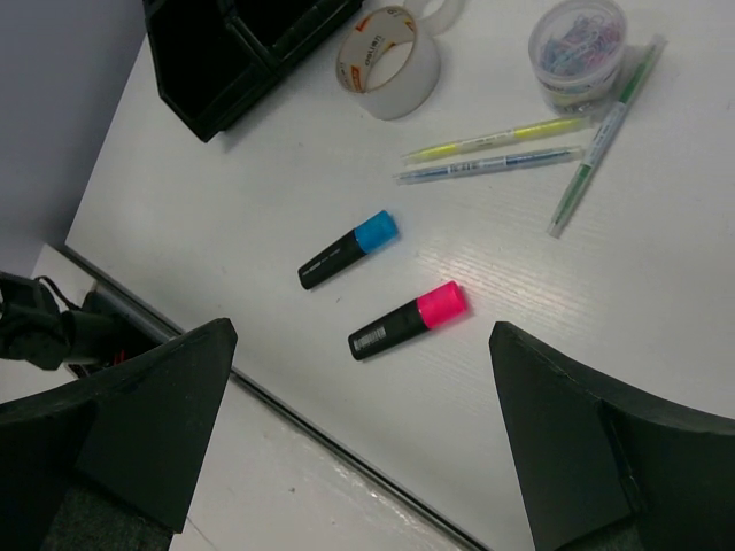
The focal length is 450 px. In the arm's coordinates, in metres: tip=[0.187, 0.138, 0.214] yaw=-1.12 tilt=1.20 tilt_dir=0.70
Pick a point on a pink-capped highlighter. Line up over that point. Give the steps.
Pink-capped highlighter: pixel (430, 310)
Going straight down, the gripper lands at: (524, 362)
Gap right in the image ≈ -0.062 m
Gap up in the image ≈ 0.039 m
Image right, in the arm's axes = (cos(yaw), sin(yaw)) = (cos(-1.12), sin(-1.12)) = (0.436, -0.900)
Image up, in the arm's axes = (-sin(yaw), cos(yaw)) = (0.900, 0.436)
Move = gap right × image right + gap up × image up = -0.062 × (0.436, -0.900) + 0.039 × (0.900, 0.436) = (0.008, 0.073) m
Target = tip + move = (0.187, 0.138) + (0.008, 0.073) = (0.195, 0.211) m
Distance to move = √(0.008² + 0.073²) = 0.073 m
Already lined up (within 0.02 m)? 0.073 ≥ 0.02, so no
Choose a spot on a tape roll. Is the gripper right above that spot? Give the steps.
Tape roll: pixel (388, 28)
Going straight down, the gripper lands at: (524, 362)
Gap right in the image ≈ -0.089 m
Gap up in the image ≈ 0.300 m
Image right, in the arm's axes = (cos(yaw), sin(yaw)) = (cos(-1.12), sin(-1.12)) = (0.436, -0.900)
Image up, in the arm's axes = (-sin(yaw), cos(yaw)) = (0.900, 0.436)
Move = gap right × image right + gap up × image up = -0.089 × (0.436, -0.900) + 0.300 × (0.900, 0.436) = (0.231, 0.211) m
Target = tip + move = (0.187, 0.138) + (0.231, 0.211) = (0.418, 0.349) m
Distance to move = √(0.231² + 0.211²) = 0.313 m
Lined up (within 0.02 m)? 0.313 ≥ 0.02, so no
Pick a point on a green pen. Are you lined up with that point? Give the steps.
Green pen: pixel (611, 125)
Going straight down, the gripper lands at: (524, 362)
Gap right in the image ≈ 0.074 m
Gap up in the image ≈ 0.156 m
Image right, in the arm's axes = (cos(yaw), sin(yaw)) = (cos(-1.12), sin(-1.12)) = (0.436, -0.900)
Image up, in the arm's axes = (-sin(yaw), cos(yaw)) = (0.900, 0.436)
Move = gap right × image right + gap up × image up = 0.074 × (0.436, -0.900) + 0.156 × (0.900, 0.436) = (0.173, 0.001) m
Target = tip + move = (0.187, 0.138) + (0.173, 0.001) = (0.360, 0.139) m
Distance to move = √(0.173² + 0.001²) = 0.173 m
Lined up (within 0.02 m)? 0.173 ≥ 0.02, so no
